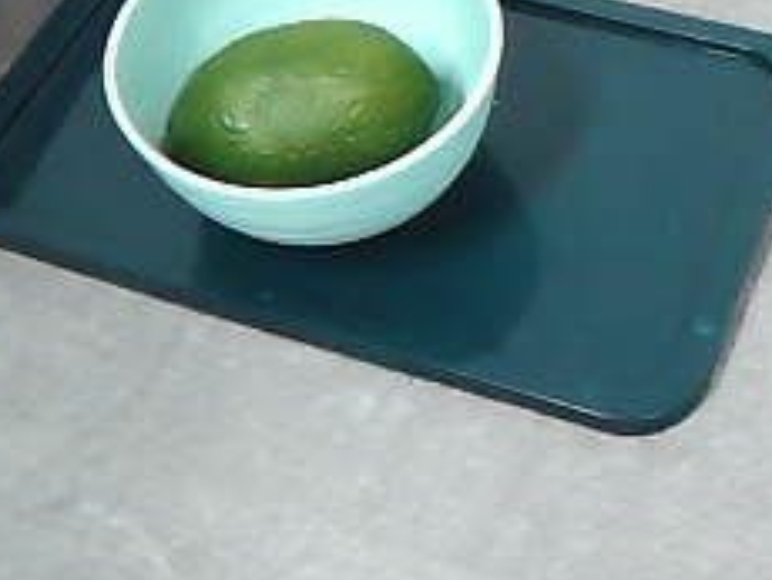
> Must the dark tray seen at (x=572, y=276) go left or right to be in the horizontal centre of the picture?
left
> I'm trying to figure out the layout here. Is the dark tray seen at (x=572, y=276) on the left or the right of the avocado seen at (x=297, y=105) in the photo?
right
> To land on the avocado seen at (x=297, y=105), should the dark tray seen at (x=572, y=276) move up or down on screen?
up
